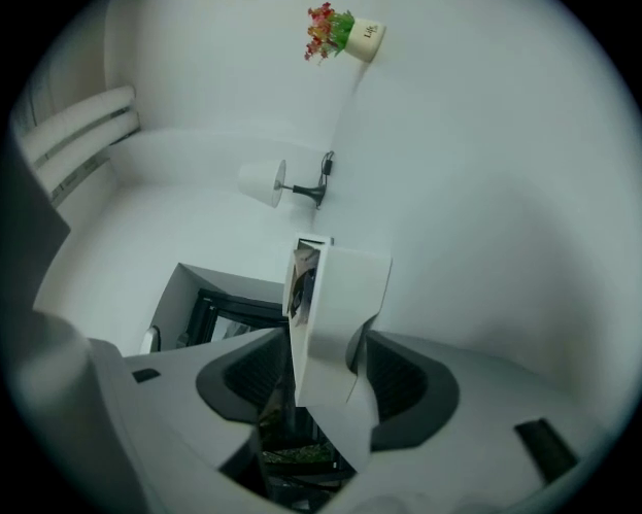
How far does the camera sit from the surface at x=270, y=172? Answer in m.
0.536
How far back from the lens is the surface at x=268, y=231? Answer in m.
0.809
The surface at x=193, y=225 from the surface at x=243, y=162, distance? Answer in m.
0.462
